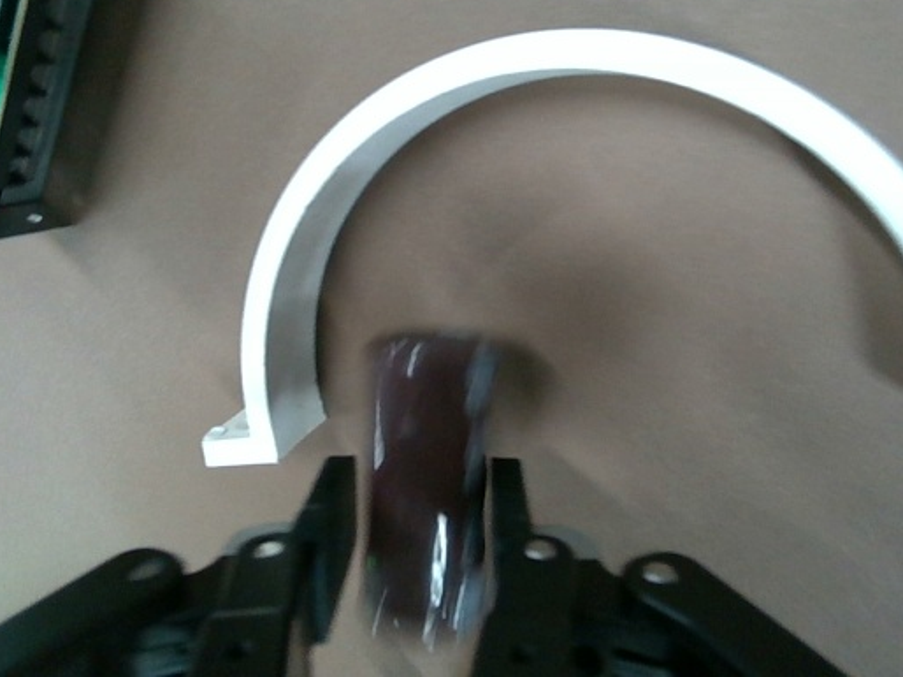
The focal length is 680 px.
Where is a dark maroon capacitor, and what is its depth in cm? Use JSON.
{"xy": [434, 378], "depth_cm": 14.3}
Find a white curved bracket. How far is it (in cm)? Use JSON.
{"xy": [283, 412], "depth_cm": 18.0}
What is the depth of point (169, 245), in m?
0.204
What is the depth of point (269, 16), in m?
0.175
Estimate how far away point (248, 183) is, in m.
0.189
